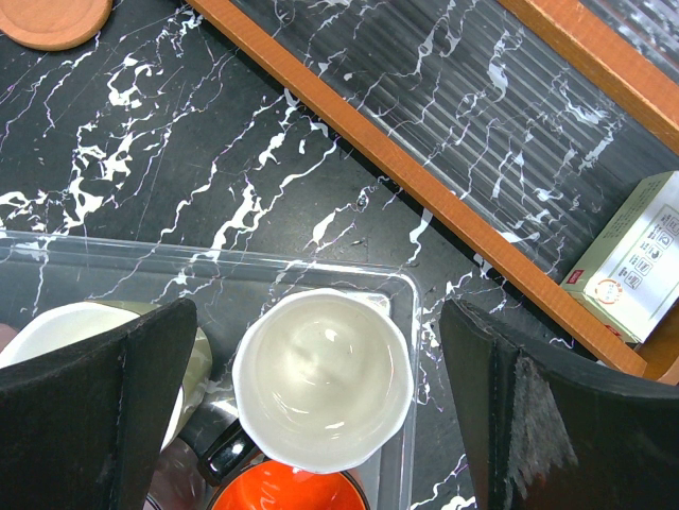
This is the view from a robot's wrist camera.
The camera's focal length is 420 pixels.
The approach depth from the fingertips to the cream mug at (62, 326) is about 15 millimeters.
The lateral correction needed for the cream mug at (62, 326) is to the left.
